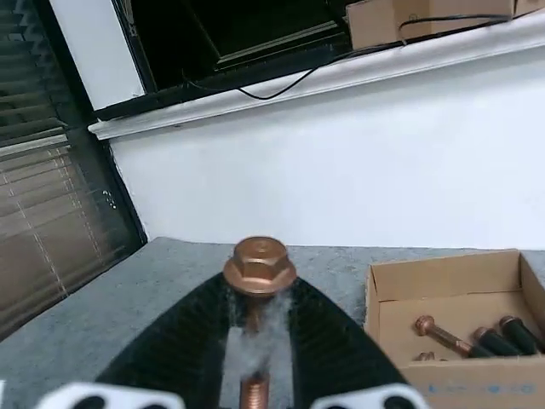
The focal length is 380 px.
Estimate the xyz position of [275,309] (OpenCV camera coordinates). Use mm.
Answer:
(-2, 29, 108)

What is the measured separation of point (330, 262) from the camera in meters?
0.555

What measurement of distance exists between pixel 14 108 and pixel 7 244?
0.223 metres

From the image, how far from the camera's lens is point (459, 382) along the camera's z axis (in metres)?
0.286

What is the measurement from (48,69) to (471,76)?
2.212 feet

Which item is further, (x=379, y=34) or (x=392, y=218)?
(x=392, y=218)

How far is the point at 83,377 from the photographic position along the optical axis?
464 mm

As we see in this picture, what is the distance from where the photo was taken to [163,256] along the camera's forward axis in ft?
2.442

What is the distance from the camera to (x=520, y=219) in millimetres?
456

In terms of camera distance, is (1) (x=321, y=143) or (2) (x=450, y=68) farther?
(1) (x=321, y=143)

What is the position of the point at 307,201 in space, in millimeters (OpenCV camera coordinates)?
(39, -5, 591)

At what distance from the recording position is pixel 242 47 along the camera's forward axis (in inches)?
22.63

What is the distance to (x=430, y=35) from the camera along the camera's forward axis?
1.322ft

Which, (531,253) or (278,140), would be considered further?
(278,140)

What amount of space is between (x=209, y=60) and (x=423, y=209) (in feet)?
1.299

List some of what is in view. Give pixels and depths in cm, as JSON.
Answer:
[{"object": "box", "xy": [442, 278], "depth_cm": 41.4}]

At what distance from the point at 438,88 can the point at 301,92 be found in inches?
6.42

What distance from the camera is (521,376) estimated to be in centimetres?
27.1
